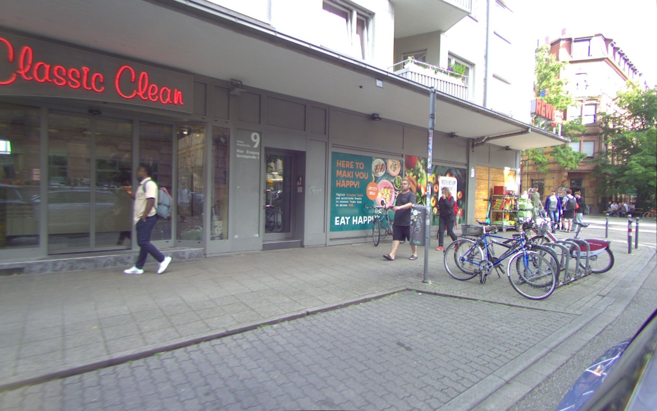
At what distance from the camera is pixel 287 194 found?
8993 mm

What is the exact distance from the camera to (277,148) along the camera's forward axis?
7990mm

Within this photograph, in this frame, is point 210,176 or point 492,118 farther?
point 492,118

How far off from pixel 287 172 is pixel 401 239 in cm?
346

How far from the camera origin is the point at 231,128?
684 cm

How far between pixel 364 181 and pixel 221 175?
3924mm

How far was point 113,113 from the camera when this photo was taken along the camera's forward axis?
601 centimetres

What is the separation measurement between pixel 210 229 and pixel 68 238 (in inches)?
131

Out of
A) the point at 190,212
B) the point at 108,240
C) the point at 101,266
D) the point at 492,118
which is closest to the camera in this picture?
the point at 101,266

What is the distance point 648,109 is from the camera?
31172 millimetres

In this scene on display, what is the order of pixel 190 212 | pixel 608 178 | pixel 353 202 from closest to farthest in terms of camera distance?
pixel 190 212, pixel 353 202, pixel 608 178

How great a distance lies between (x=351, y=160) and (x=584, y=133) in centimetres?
3714

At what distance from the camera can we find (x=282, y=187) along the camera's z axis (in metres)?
9.20

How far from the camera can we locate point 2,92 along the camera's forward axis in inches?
186

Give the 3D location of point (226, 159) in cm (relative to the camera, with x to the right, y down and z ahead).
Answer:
(-198, -81, 687)

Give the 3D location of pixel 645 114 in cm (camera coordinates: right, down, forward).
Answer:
(3203, -836, 3383)

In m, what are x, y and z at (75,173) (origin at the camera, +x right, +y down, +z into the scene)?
(-7.87, -0.86, 10.76)

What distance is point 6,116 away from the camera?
8.45m

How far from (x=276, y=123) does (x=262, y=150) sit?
70cm

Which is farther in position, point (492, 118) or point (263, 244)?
point (492, 118)

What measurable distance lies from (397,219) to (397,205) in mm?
480

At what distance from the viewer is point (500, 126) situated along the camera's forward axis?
36.4 ft

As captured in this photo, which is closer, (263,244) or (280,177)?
(263,244)
